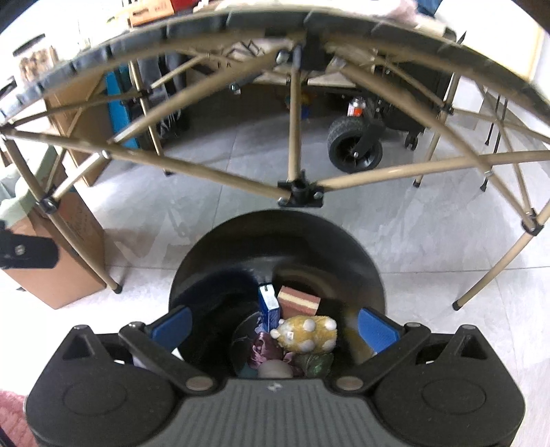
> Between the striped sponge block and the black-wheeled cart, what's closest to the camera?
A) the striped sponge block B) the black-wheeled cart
A) the striped sponge block
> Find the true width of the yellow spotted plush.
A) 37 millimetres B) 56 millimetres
B) 56 millimetres
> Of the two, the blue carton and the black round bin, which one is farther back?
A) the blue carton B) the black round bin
A) the blue carton
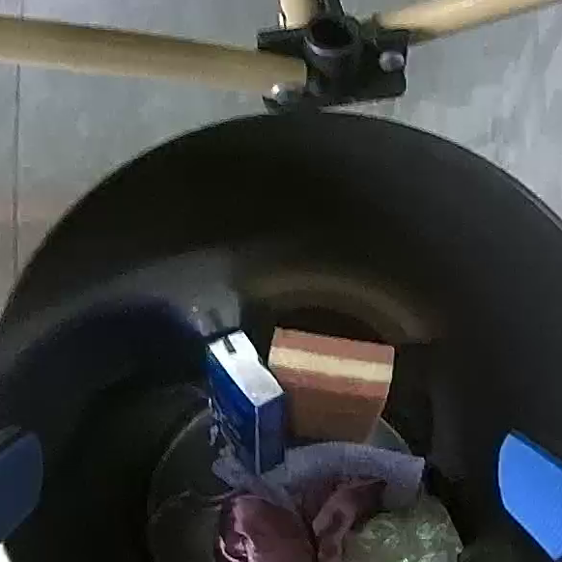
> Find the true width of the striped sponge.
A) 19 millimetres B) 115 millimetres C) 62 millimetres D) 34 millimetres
C) 62 millimetres
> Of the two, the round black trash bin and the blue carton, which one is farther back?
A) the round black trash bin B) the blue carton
B) the blue carton
